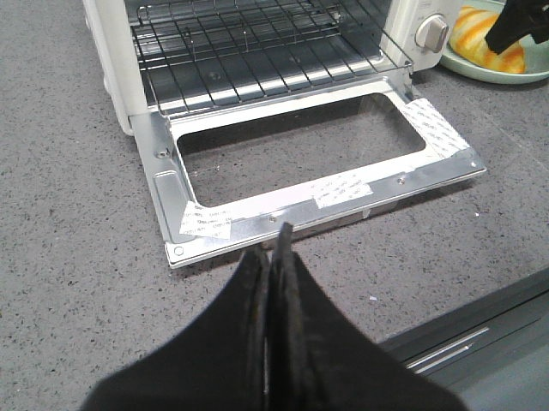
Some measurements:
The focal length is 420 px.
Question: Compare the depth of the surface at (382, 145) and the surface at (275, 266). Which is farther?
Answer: For the surface at (382, 145) versus the surface at (275, 266), the deeper object is the surface at (382, 145).

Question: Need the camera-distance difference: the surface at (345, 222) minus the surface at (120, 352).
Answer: Measured from the camera, the surface at (345, 222) sits behind the surface at (120, 352) by 0.076 m.

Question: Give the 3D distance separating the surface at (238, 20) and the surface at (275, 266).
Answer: The estimated distance from the surface at (275, 266) to the surface at (238, 20) is 0.462 m.

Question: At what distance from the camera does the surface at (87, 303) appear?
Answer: Along the camera's viewing axis, the surface at (87, 303) is 0.312 m out.

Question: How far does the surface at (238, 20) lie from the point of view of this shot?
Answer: The camera sees the surface at (238, 20) at a depth of 0.519 m.

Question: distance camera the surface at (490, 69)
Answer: The z-distance from the camera to the surface at (490, 69) is 0.529 m.

